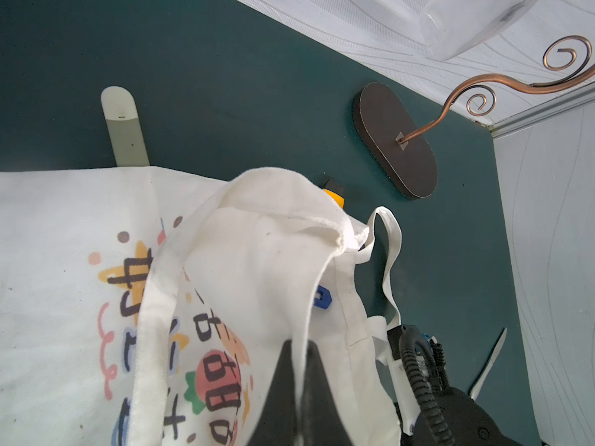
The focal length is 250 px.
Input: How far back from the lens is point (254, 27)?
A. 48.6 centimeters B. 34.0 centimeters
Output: B
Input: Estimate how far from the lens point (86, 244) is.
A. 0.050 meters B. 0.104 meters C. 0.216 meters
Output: C
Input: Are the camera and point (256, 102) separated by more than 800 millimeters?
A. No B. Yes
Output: A
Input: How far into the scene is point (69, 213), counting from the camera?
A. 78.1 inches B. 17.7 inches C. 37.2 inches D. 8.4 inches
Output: D
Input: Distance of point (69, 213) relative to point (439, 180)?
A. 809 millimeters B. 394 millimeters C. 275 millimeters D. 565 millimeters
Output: D
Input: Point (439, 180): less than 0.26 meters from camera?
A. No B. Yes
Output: A
